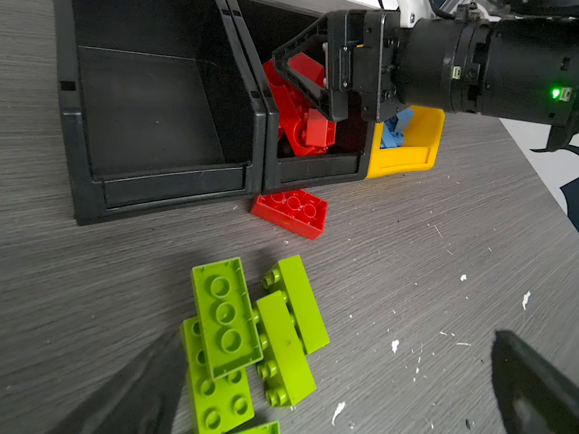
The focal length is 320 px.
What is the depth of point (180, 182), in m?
0.228
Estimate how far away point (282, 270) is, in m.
0.236
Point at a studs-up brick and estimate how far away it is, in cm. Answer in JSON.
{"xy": [220, 398], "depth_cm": 18.9}
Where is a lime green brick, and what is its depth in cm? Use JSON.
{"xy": [286, 279], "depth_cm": 23.5}
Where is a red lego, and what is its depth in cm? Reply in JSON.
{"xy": [296, 210], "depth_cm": 28.1}
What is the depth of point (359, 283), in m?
0.298
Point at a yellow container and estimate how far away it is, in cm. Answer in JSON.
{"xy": [415, 156], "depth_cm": 38.8}
